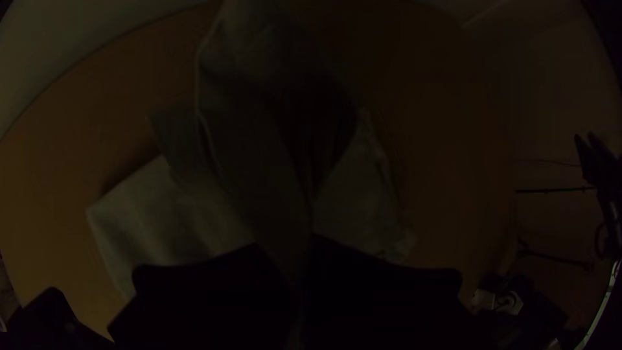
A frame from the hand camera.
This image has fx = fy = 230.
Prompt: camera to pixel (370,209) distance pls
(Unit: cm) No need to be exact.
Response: 22 cm, roughly.

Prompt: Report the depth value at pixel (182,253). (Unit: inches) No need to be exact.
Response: Roughly 7 in.

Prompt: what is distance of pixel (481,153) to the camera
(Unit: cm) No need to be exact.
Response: About 37 cm from the camera.

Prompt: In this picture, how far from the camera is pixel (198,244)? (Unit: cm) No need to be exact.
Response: It's roughly 18 cm from the lens.

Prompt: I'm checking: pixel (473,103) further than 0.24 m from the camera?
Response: yep

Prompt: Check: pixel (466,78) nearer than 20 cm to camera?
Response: nope

